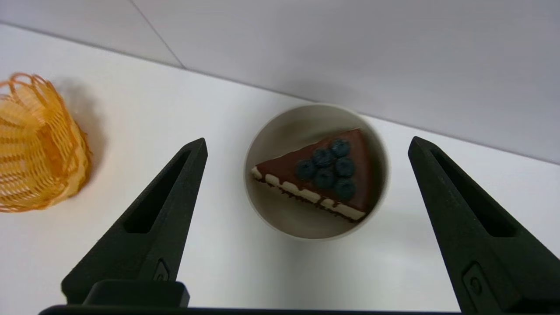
Question: Point to a grey-white bowl.
Answer: 316,172

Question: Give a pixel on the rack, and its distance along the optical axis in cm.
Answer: Not visible.

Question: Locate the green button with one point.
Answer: No green button in this image.

